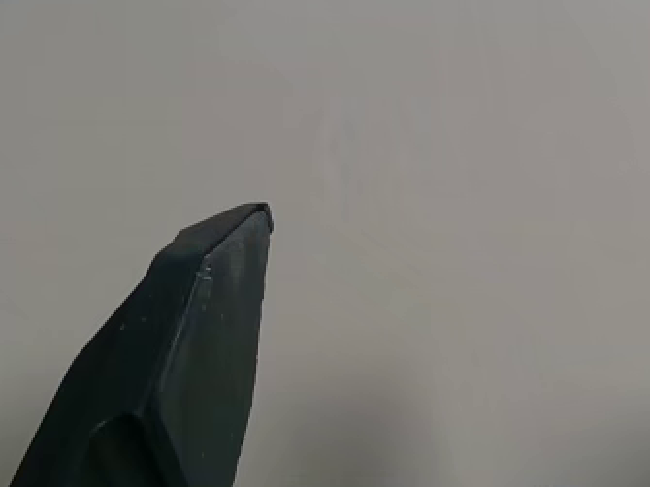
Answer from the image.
**Given 20in, is the point at x=189, y=204 nearer the camera than that? Answer yes or no.**
Yes.

**Estimate the camera's range to the point at x=224, y=379. I need it in inches.**
Approx. 4.2in.

**depth of the point at x=260, y=429
I need it in inches.**
Approx. 8.5in.

**If you stretched a string from the point at x=33, y=480 straight to the point at x=130, y=427, how long would it be in inches?**
Approx. 0.4in.

**Say the depth of the point at x=33, y=480. I need it in inches.**
Approx. 3.0in.

**Tell me the distance from the viewpoint to the point at x=130, y=427. I need it in inches.**
Approx. 3.2in.

**the camera and the point at x=202, y=400 less than 9in apart? Answer yes or no.**
Yes.

**Looking at this photo, what's the depth of the point at x=167, y=482 in inches?**
Approx. 3.4in.

